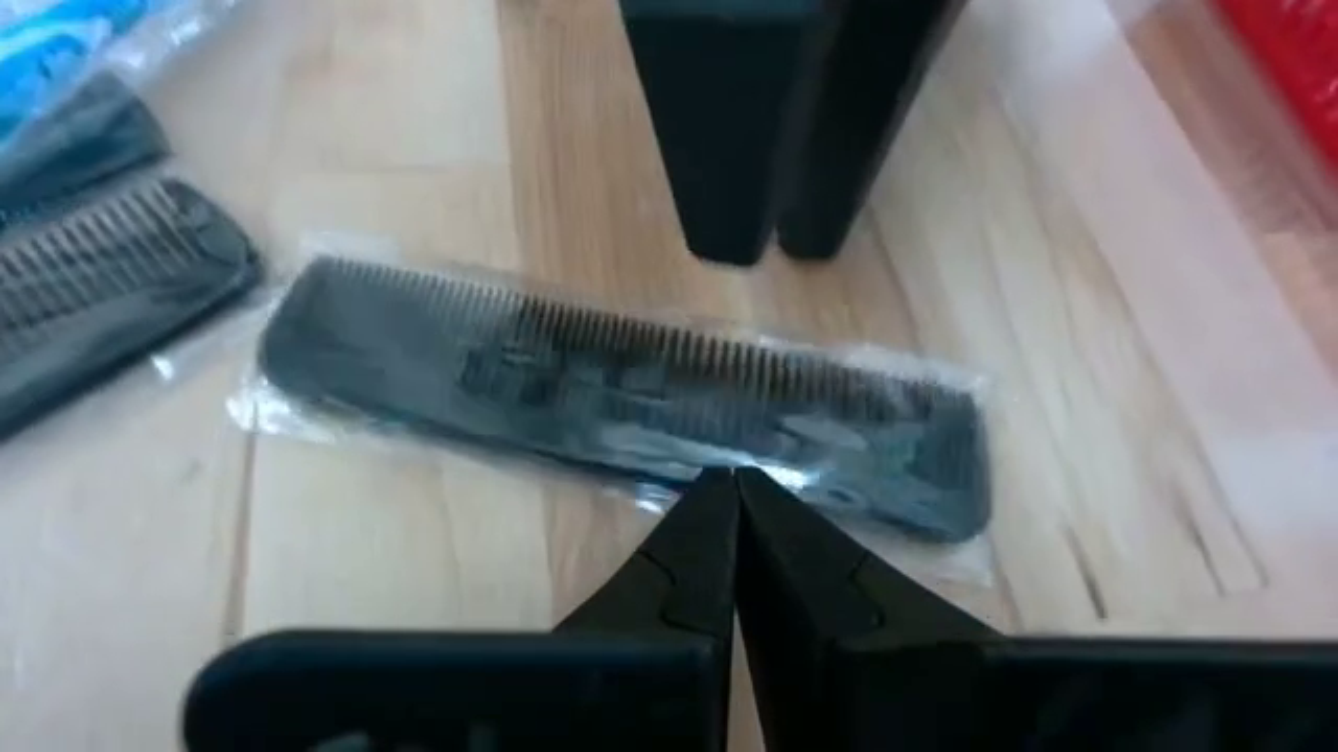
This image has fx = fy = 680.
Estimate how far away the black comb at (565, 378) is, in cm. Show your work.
Physical size ≈ 12.8 cm
Edge pixels: (273, 315), (987, 469)
Size in pixels = sqrt((987 - 273)^2 + (469 - 315)^2) = 730 px
Distance from the camera = focal length * physical size / size in pixels = 680 * 12.8 / 730 = 11.9 cm
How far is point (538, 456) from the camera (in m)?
0.11
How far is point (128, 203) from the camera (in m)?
0.12
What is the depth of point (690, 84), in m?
0.09
